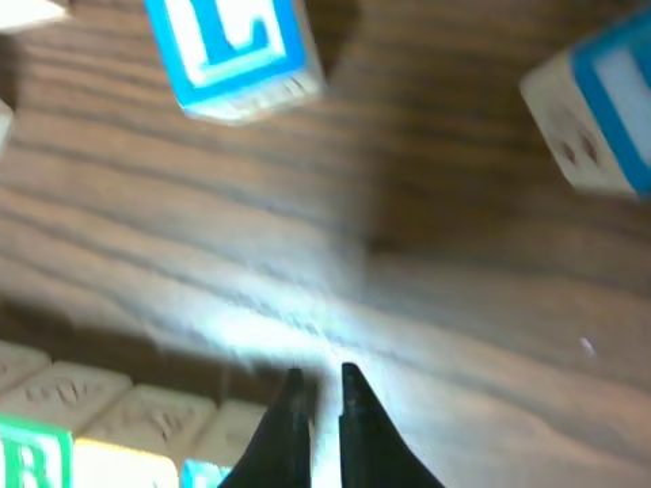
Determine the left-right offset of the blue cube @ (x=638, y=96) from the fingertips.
right: 6.0 cm
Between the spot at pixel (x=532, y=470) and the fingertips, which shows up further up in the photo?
the fingertips
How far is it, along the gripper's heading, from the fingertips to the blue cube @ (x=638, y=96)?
1.3 cm
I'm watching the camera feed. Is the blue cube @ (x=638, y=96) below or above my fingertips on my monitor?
above
